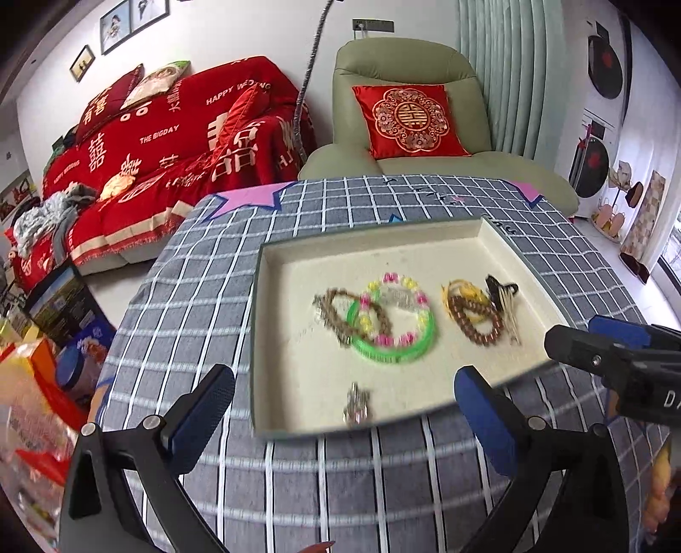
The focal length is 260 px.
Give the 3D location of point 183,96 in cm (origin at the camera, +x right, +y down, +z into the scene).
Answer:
(-91.4, -111.0, 97.3)

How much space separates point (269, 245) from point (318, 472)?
9.14 inches

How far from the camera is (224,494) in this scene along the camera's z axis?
0.136 m

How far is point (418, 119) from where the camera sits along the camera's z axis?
83.5cm

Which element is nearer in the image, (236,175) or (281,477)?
(281,477)

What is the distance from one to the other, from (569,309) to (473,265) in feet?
0.460

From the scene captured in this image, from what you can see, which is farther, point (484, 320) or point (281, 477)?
point (484, 320)

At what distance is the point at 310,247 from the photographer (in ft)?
0.973

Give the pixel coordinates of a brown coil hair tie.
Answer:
[476, 319]

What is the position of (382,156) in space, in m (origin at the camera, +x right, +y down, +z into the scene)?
(0.148, -0.507, 0.888)

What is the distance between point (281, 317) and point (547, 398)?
26.3 cm

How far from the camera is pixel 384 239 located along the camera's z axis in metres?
0.305

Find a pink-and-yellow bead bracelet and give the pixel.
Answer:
(395, 297)

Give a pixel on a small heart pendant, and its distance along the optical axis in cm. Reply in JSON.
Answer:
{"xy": [357, 406], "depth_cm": 18.5}

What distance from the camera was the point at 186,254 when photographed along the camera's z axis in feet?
1.069

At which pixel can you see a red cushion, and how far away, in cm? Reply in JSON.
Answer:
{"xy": [408, 119], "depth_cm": 83.6}

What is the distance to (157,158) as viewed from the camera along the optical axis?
3.653ft

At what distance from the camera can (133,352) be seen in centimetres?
22.0

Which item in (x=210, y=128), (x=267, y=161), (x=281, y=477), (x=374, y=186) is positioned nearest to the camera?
(x=281, y=477)

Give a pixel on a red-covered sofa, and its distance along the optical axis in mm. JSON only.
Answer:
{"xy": [170, 141], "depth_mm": 1087}

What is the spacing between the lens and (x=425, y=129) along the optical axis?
2.760ft

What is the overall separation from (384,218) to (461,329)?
0.210 m

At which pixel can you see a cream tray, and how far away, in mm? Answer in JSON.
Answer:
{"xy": [383, 251], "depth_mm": 309}
